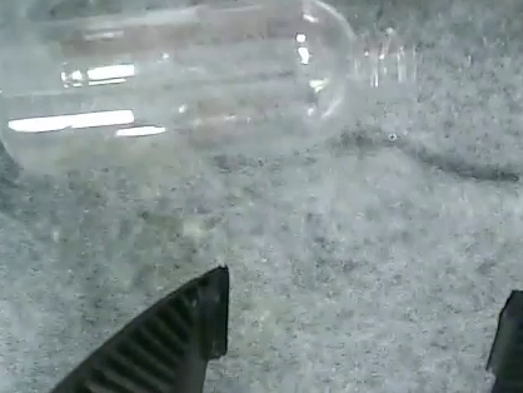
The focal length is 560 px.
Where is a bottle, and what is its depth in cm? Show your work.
Pixel: (239, 78)
Opposite edges: (191, 8), (205, 154)
Span in pixels = sqrt((205 - 191)^2 + (154 - 8)^2) = 147 px
Actual span: about 4.7 cm
Depth = focal length * actual span / span in pixels = 560 * 4.7 / 147 = 17.9 cm
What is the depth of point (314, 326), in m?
0.218
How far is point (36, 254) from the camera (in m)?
0.210
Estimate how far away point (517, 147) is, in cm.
18.8
